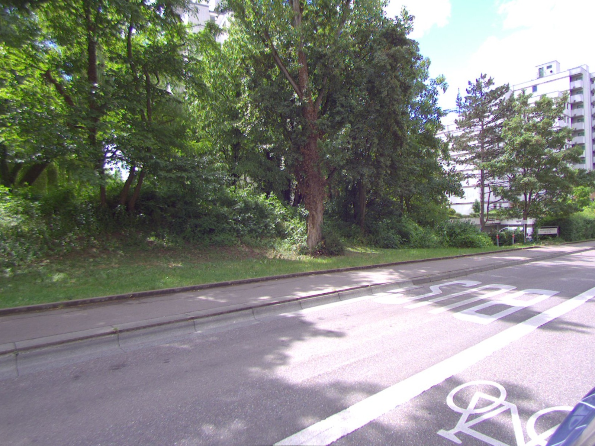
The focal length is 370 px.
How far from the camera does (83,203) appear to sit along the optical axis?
13.3 m

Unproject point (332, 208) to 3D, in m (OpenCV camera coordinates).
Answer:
(2.11, -0.83, 22.40)

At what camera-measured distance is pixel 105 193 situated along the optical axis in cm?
1344

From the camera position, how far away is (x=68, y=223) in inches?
457

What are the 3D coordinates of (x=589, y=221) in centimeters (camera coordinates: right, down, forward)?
(2142, -10, 2725)

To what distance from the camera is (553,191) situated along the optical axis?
2350 centimetres

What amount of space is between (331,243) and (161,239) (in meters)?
5.92

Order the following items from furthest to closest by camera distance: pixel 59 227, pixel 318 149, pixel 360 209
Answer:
pixel 360 209 → pixel 318 149 → pixel 59 227

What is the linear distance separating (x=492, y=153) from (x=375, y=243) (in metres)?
16.9

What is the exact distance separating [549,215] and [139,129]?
92.0ft

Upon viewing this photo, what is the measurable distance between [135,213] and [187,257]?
3.75 metres

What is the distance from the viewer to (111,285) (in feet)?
23.1

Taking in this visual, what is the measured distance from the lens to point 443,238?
837 inches

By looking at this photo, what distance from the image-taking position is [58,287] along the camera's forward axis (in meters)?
7.10

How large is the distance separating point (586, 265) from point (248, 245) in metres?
11.5

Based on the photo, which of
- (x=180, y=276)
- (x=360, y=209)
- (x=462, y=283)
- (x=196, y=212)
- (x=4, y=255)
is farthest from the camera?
(x=360, y=209)

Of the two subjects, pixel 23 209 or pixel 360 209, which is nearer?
pixel 23 209

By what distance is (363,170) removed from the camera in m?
13.2

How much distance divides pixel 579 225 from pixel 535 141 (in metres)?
7.94

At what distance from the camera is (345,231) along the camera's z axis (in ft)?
62.8

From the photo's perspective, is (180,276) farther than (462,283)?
No

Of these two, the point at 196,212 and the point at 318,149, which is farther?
the point at 196,212

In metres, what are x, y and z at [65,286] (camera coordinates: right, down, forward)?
(-4.49, 1.19, 7.13)
